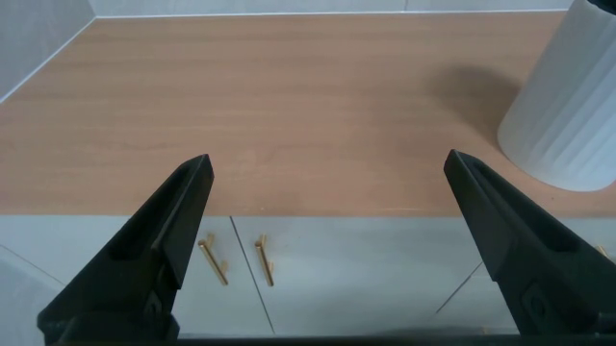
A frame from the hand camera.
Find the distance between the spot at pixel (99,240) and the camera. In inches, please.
18.1 inches or so.
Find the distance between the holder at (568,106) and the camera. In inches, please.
14.0 inches or so.
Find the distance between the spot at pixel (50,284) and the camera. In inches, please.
26.0 inches or so.
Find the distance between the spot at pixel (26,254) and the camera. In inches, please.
20.9 inches or so.
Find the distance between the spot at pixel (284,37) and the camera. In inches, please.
27.7 inches or so.
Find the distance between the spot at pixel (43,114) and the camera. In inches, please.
20.5 inches or so.
